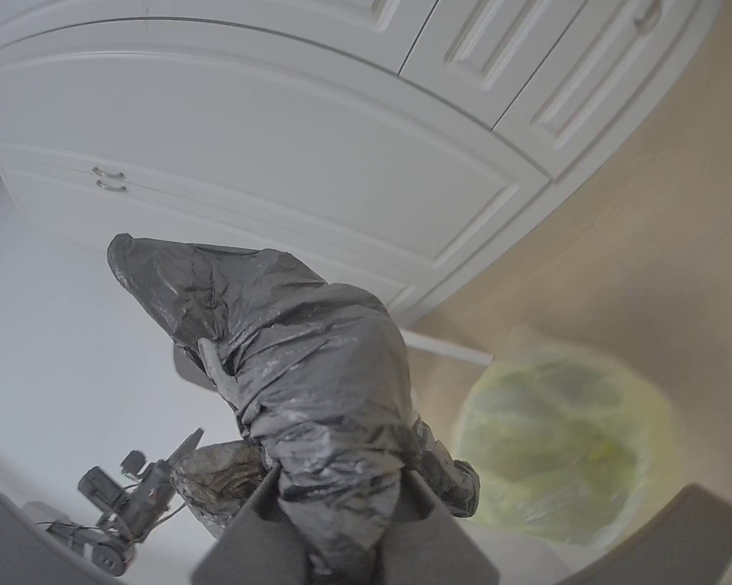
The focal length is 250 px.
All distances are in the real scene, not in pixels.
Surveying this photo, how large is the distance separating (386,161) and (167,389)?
3.475 feet

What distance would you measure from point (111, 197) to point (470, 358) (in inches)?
41.20

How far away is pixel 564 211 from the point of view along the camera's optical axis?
47.7 centimetres

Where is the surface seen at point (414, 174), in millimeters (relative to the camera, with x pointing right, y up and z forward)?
(96, 227, 463)

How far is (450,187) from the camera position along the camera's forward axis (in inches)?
18.97

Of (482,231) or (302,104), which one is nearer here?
(302,104)

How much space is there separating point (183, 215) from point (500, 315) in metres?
0.853

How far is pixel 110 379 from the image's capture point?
679 mm

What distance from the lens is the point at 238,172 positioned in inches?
18.23

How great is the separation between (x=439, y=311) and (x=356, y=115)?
0.641 metres

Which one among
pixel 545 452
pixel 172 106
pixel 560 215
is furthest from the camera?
pixel 560 215

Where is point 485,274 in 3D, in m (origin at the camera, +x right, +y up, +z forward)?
(0.335, 0.050, 0.682)

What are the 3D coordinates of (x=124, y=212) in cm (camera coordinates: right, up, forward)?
(-70.9, 24.2, 53.2)

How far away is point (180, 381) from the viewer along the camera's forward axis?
0.794 meters

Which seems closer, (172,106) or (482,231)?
(172,106)

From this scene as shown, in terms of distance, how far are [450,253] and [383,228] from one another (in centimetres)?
18.8

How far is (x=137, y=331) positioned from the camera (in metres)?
0.787

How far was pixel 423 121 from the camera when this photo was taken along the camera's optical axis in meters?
0.377

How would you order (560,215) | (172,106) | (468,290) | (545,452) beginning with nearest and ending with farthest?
(545,452) → (172,106) → (560,215) → (468,290)

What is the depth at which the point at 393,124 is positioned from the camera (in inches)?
15.20

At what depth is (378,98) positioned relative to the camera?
0.350m

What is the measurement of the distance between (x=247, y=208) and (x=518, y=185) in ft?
1.961
